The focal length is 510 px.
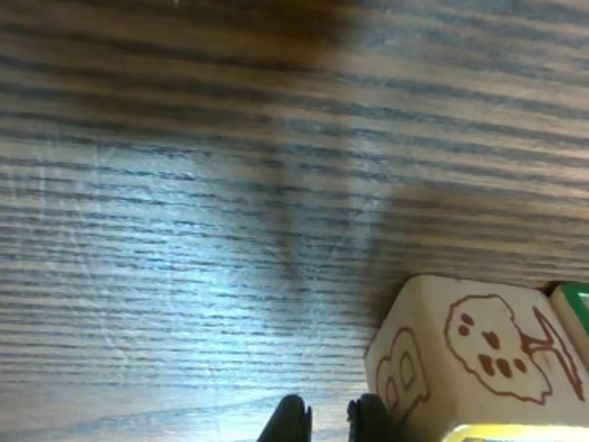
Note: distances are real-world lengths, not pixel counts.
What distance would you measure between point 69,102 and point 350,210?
43mm

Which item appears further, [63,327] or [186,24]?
[63,327]

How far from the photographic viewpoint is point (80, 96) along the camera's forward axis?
6.8 centimetres

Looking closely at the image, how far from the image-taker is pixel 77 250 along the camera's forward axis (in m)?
0.085

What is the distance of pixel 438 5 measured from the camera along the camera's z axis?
62 millimetres

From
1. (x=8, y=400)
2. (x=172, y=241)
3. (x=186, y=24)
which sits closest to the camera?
(x=186, y=24)

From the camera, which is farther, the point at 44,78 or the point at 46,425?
the point at 46,425

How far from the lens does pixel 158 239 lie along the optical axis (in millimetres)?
85

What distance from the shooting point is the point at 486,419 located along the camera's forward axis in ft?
0.236

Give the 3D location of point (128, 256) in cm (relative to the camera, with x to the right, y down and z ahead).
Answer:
(-2.8, 0.6, 8.7)

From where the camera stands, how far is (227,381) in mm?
113

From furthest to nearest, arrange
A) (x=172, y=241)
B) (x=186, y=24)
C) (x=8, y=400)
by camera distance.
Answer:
(x=8, y=400) > (x=172, y=241) > (x=186, y=24)

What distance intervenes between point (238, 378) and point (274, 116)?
6.5 cm

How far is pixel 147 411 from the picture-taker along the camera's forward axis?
0.391ft

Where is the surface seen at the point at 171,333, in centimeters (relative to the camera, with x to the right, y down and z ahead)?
(-2.4, 2.2, 10.1)

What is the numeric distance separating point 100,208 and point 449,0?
2.27 inches

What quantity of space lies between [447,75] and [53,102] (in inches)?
2.06

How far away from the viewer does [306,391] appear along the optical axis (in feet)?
0.386

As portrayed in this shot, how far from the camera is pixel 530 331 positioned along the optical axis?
0.290 ft

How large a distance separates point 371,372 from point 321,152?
0.170 feet

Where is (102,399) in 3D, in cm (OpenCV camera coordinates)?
(-4.3, 4.0, 11.4)

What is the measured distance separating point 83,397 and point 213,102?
0.079 metres
